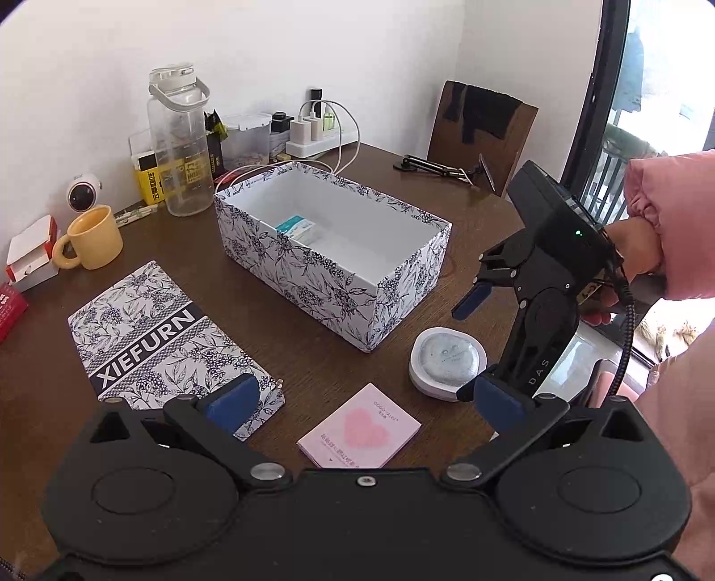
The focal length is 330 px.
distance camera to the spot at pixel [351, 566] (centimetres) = 4
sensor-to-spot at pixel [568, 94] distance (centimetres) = 95
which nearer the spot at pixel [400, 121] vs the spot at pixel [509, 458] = spot at pixel [509, 458]
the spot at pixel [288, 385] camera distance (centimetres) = 32
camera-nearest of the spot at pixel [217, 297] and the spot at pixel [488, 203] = spot at pixel [217, 297]
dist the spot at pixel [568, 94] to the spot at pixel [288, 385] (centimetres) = 138
